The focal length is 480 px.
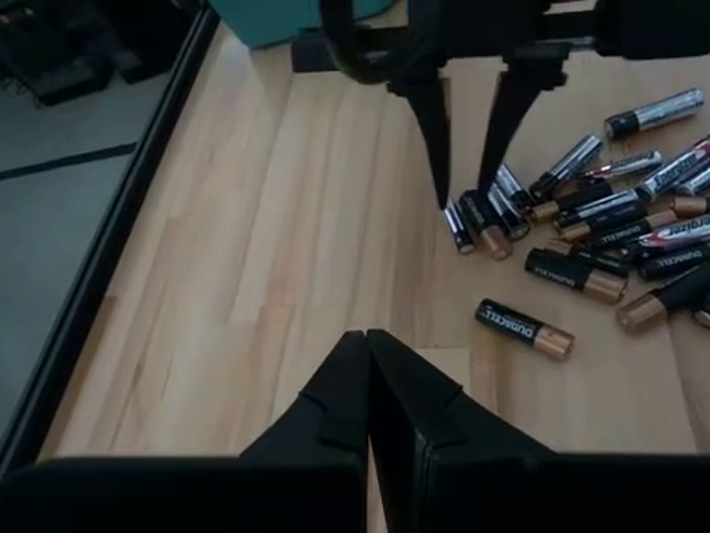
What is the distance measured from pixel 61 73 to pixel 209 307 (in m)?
2.810

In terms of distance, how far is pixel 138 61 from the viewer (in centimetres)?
229.9

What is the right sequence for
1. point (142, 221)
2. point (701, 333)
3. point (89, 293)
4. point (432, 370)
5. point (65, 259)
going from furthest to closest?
point (65, 259) → point (142, 221) → point (89, 293) → point (701, 333) → point (432, 370)

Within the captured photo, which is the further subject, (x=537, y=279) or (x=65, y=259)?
(x=65, y=259)

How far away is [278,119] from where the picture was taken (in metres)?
0.432

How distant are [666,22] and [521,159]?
0.122m

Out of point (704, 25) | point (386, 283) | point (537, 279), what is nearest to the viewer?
point (704, 25)

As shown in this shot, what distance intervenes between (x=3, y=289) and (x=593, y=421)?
221.1cm

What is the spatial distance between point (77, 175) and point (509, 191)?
2.282 metres

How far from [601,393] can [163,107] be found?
0.459 meters

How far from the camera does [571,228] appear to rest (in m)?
0.277

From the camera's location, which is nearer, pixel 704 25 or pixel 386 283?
pixel 704 25

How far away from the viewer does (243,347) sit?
0.313m

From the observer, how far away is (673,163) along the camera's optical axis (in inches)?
10.78

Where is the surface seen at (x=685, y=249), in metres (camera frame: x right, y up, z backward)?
(0.164, 0.008, -0.251)

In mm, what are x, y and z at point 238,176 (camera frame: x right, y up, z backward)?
(-101, 77, -407)

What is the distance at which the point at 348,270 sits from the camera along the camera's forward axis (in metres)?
0.320

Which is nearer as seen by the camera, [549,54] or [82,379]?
[549,54]

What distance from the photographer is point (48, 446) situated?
31.9 centimetres

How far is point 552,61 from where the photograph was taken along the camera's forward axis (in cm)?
23.0

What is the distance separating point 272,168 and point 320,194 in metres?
0.061

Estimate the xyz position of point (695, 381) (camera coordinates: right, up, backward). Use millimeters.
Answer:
(153, -52, -227)

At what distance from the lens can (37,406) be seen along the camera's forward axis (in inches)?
12.75
